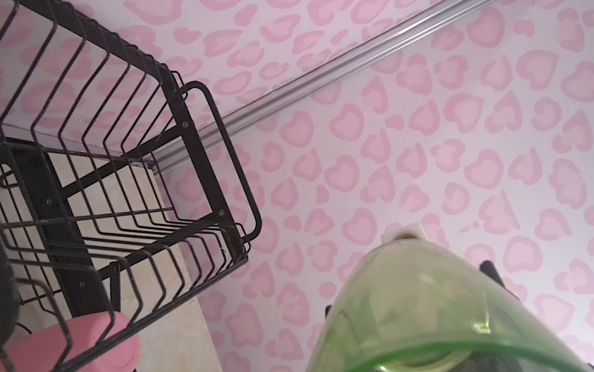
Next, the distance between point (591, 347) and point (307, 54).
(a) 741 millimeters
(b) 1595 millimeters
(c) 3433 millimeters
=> a
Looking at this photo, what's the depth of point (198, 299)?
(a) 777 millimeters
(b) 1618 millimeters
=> a
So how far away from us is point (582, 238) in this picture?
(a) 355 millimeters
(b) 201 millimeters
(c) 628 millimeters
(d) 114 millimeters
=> c
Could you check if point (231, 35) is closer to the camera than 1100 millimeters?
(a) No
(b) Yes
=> b
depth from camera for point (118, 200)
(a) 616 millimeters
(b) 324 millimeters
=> a
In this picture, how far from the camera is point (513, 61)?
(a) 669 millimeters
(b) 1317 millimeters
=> a
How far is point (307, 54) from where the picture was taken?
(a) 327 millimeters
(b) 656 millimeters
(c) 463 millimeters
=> b
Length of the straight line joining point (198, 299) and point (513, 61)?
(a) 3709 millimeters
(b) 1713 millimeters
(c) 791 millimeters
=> c
